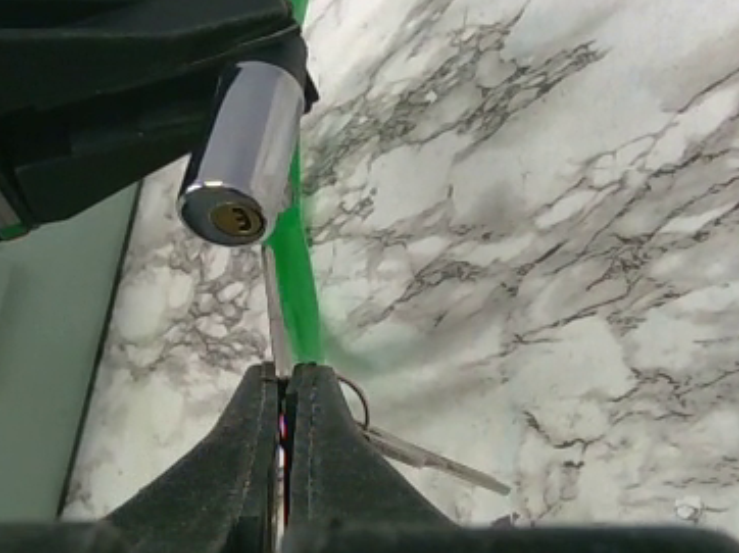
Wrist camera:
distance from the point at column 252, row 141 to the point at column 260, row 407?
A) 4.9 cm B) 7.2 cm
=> B
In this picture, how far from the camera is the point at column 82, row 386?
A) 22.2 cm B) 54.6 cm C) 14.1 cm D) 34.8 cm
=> B
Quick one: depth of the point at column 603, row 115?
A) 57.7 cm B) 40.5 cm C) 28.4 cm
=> C
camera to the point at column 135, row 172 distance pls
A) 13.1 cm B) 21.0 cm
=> B
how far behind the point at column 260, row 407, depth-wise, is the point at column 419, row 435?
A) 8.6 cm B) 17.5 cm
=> B
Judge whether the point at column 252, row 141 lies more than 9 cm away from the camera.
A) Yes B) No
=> A
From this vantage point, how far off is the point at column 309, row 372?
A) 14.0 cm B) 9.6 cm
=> A
